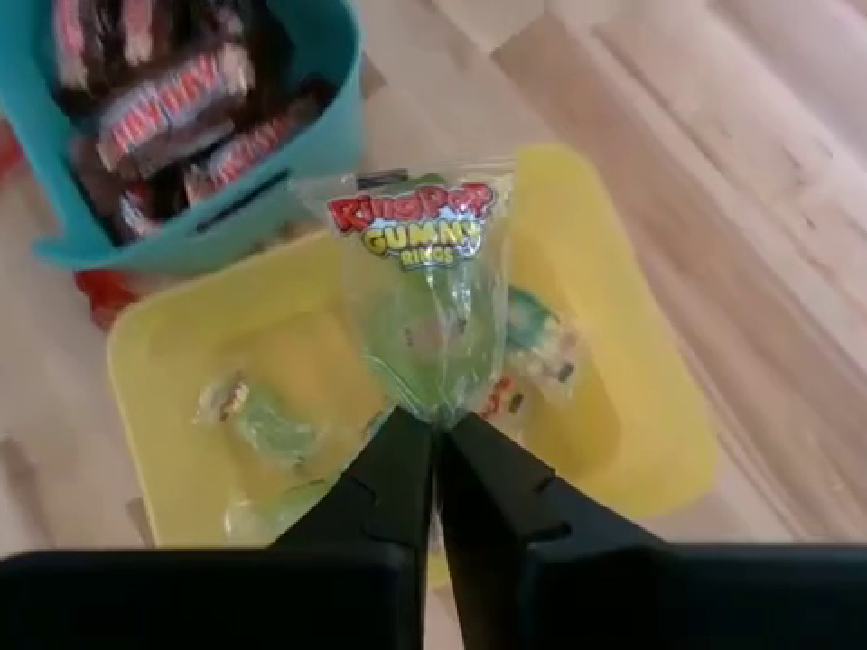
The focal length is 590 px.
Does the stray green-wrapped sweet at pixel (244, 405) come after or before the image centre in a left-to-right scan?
before
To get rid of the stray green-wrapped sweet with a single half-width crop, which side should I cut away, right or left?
left
